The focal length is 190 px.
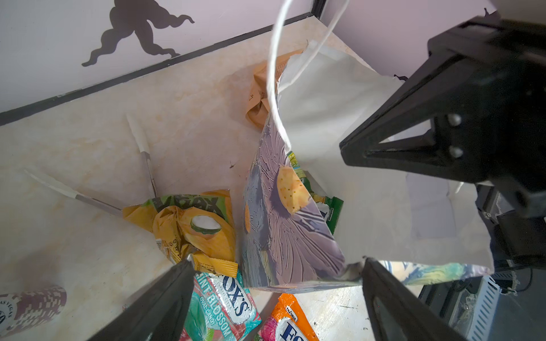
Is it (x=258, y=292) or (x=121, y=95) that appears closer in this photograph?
(x=258, y=292)

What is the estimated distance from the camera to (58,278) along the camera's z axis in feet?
0.885

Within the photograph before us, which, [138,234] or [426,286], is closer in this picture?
[138,234]

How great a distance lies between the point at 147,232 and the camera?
1.031 ft

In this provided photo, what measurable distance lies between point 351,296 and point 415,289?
13.5 centimetres

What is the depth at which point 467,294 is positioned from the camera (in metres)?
0.377

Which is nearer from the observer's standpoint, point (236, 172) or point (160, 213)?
point (160, 213)

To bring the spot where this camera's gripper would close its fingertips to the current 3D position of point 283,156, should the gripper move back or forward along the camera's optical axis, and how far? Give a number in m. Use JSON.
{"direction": "forward", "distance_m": 0.034}

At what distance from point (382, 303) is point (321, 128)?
0.774 ft

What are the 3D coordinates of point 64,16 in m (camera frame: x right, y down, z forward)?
(-0.370, -0.238, 0.332)

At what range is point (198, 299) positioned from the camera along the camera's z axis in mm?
262

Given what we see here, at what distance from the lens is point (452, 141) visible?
0.359 feet

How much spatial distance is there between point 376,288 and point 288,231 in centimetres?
5.6

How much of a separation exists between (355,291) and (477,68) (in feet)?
1.205

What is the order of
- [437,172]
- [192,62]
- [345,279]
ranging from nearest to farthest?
[345,279] < [437,172] < [192,62]

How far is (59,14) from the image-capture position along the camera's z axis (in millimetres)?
325

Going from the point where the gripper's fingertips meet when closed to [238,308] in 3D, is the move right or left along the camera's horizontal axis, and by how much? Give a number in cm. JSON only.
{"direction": "left", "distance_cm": 5.5}

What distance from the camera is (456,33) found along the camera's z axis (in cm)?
11.5

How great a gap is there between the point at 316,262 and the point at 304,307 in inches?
11.08

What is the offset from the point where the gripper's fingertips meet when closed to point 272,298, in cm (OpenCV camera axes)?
(-0.6, 16.2, 22.4)

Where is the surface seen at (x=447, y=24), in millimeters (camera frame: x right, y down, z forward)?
(458, -343, 508)

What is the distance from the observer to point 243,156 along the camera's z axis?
1.331 ft

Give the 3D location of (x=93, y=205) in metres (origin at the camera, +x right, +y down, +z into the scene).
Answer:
(-0.301, 0.067, 0.313)

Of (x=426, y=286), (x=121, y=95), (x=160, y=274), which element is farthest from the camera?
(x=121, y=95)

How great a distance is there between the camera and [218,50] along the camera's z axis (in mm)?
520

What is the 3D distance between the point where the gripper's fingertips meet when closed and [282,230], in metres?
0.038

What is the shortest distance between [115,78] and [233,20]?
0.338 meters
